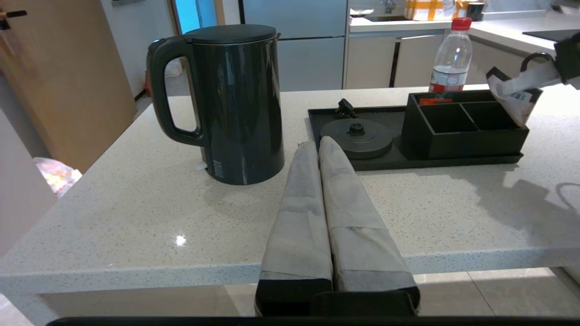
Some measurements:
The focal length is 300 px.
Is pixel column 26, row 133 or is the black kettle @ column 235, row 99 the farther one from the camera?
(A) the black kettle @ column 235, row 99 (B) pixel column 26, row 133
B
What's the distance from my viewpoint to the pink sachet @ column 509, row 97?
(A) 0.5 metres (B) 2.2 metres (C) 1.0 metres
A
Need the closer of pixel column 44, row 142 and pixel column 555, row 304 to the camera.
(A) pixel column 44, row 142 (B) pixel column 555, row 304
B
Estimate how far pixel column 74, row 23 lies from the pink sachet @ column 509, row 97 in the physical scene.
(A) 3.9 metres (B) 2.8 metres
B
